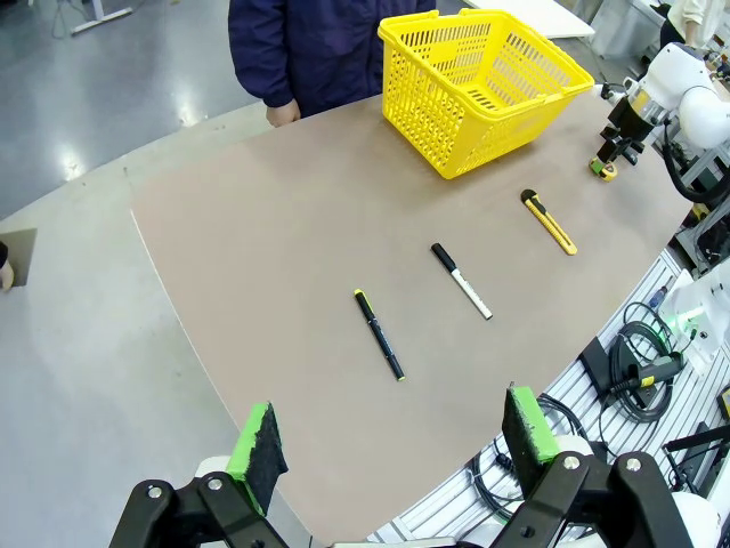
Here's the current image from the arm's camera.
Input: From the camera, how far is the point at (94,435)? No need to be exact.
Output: 111 centimetres.
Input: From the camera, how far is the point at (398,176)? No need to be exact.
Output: 67 centimetres.
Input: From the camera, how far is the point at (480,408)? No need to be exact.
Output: 52 centimetres.
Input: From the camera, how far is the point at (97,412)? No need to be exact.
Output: 115 centimetres.
